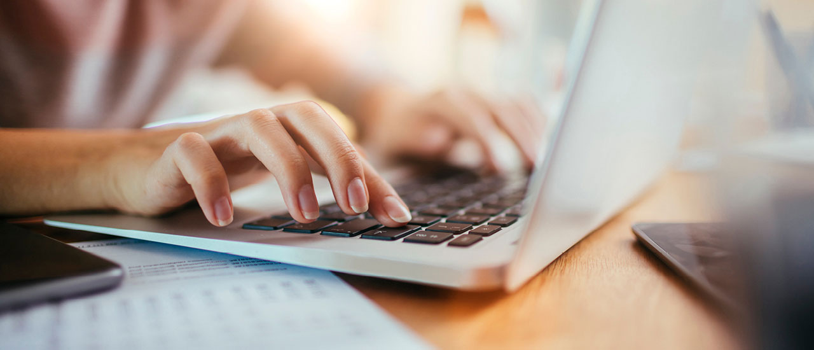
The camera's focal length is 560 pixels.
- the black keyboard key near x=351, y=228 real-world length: 22 millimeters
